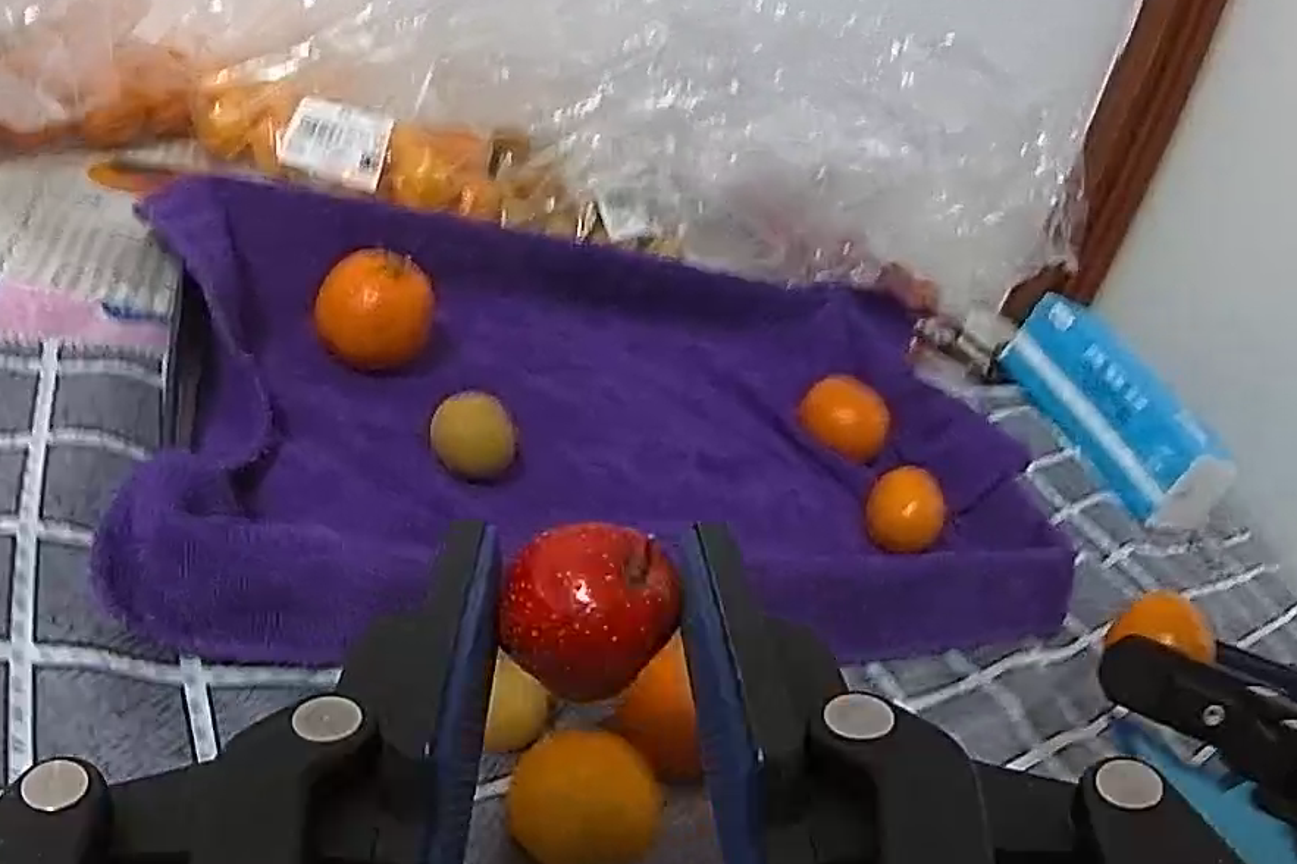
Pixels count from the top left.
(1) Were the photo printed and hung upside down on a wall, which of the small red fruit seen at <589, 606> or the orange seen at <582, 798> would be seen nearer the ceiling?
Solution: the orange
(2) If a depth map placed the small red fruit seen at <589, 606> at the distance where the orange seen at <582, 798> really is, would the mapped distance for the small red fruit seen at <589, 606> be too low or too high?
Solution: too high
